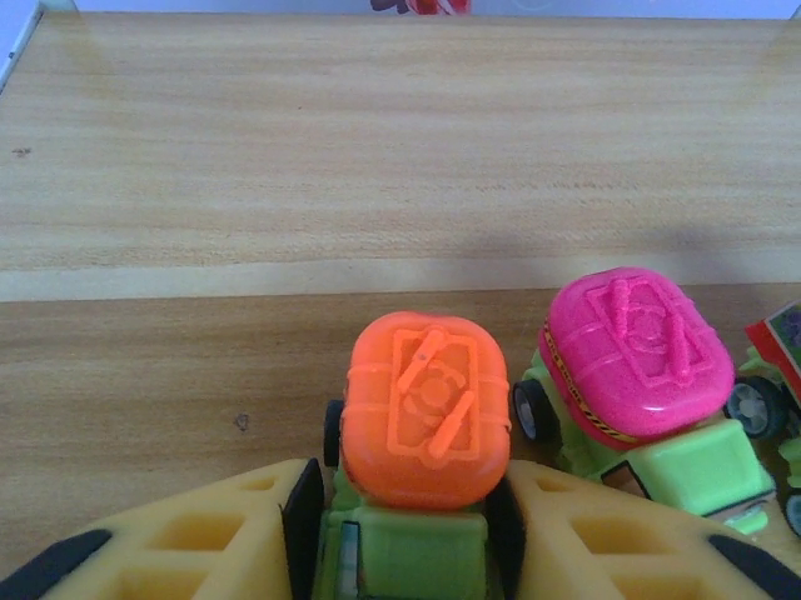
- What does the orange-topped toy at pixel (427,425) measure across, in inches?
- About 1.0 inches, judging by the image.
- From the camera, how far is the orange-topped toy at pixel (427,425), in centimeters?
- I'd say 7.0 centimeters.
